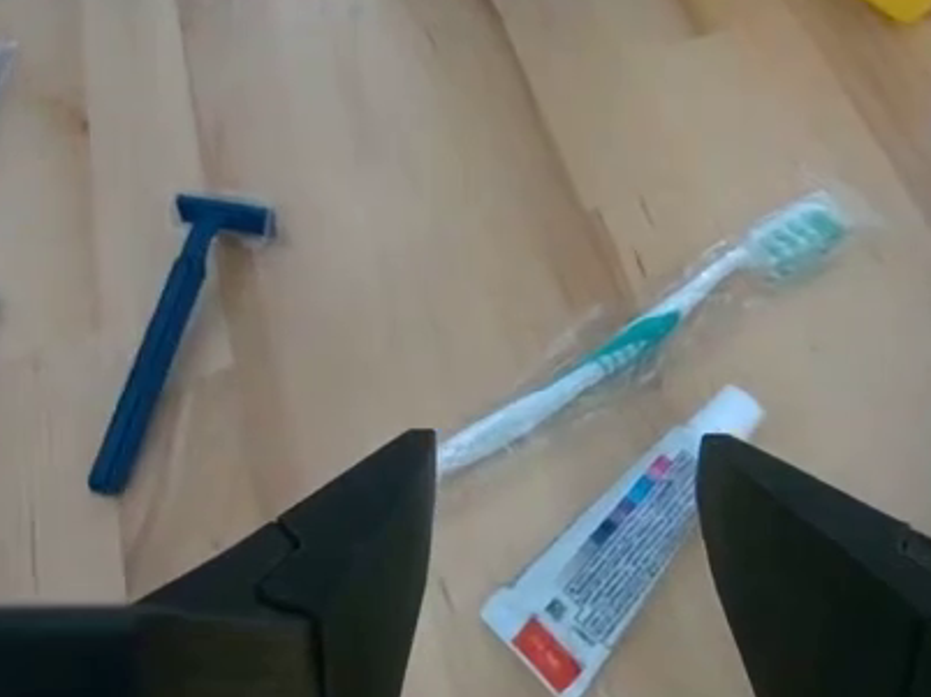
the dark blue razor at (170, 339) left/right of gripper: left
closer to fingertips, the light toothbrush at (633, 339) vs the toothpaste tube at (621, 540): toothpaste tube
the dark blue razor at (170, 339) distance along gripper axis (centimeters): 15
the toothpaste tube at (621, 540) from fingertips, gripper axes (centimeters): 2 right, 7 down, 8 forward
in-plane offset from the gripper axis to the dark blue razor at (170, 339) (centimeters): 13 left, 4 down
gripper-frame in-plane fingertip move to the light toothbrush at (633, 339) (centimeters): 3 right, 3 down
